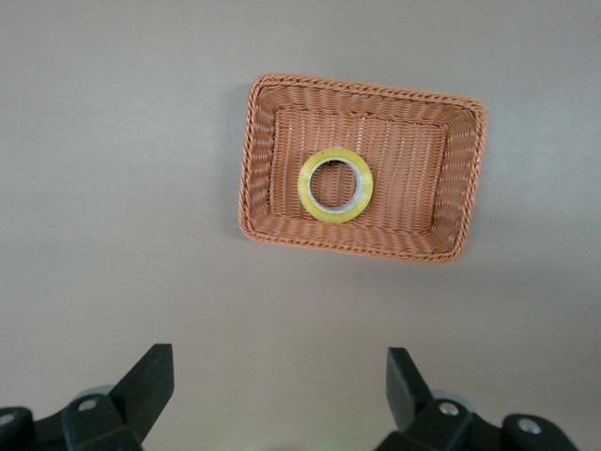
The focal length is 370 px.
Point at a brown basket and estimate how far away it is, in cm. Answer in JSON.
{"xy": [418, 138], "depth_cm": 58.2}
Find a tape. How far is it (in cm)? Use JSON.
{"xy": [343, 213], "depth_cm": 57.7}
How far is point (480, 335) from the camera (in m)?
0.638
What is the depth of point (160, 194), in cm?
61.1
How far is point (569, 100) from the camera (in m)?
0.567
